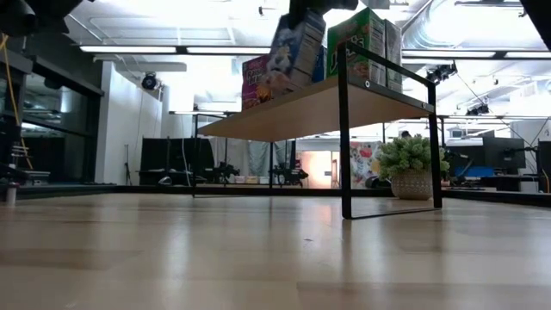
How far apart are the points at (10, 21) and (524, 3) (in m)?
0.730
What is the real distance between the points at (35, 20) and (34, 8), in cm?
3.1
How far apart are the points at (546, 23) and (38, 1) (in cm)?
71.0
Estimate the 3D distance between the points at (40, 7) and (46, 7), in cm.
0.8
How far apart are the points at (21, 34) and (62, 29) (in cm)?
6.0
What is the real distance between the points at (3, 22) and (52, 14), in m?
0.061
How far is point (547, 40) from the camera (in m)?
0.395
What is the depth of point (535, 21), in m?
0.398
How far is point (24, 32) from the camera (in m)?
0.423
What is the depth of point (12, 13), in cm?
38.7
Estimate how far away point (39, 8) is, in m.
0.404
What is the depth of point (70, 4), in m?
0.413
